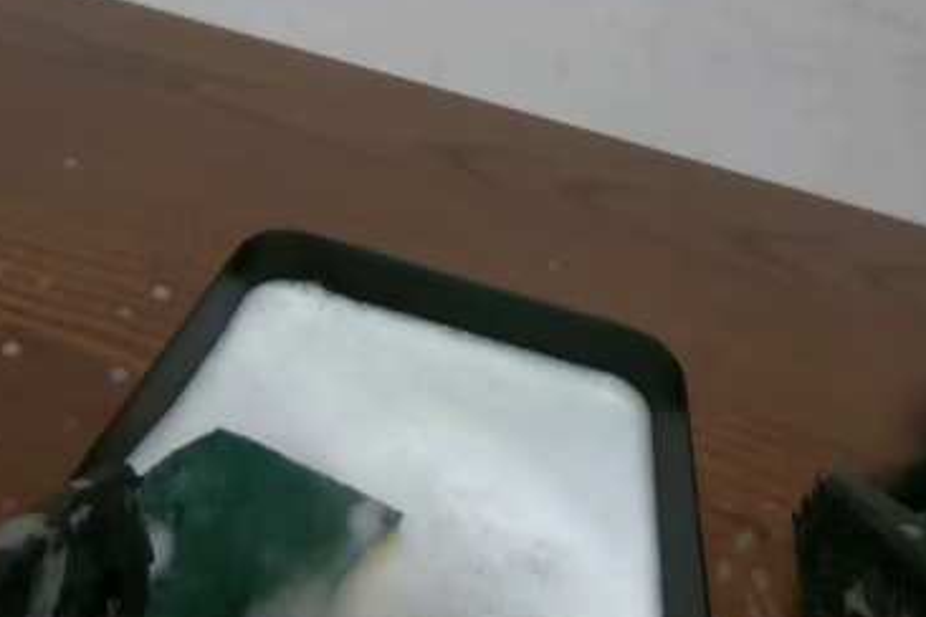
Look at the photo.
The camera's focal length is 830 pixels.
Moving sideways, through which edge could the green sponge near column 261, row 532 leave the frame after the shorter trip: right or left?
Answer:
left
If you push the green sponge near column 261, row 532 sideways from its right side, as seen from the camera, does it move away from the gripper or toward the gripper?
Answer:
away from the gripper
